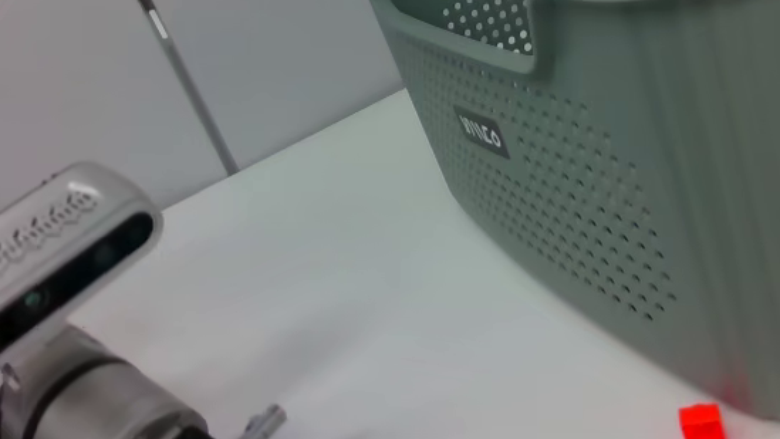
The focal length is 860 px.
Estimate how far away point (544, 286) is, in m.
0.50
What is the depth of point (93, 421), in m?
0.35
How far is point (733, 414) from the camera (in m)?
0.37
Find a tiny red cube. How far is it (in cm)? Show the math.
Pixel: (705, 428)
Opposite edges: (682, 434), (722, 423)
Apparent size = sqrt((722 - 682)^2 + (434 - 423)^2) = 41 px
Real size: about 1.6 cm
Distance = focal length * real size / apparent size = 860 * 1.6 / 41 = 33.6 cm
